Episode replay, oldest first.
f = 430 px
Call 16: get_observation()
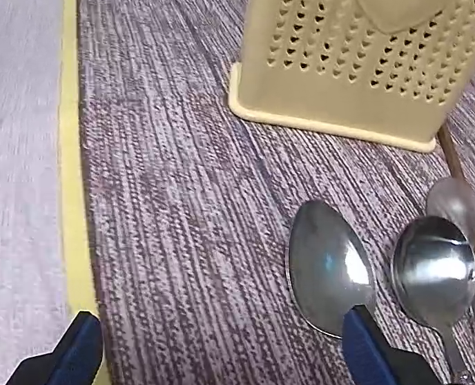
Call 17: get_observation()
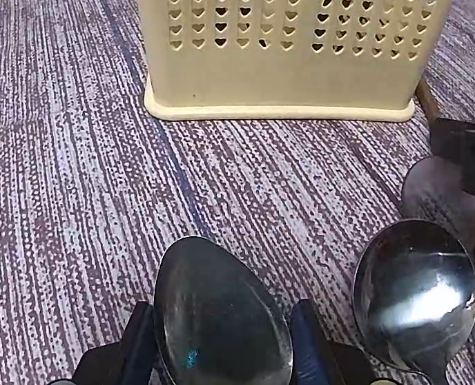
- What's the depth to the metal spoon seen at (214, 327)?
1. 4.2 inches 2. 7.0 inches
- 1.
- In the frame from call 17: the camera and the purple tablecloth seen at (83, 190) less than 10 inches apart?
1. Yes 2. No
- 1.
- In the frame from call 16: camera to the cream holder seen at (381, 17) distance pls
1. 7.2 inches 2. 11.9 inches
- 1.
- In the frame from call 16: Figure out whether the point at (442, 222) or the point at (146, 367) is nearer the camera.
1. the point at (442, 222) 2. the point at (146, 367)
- 2.
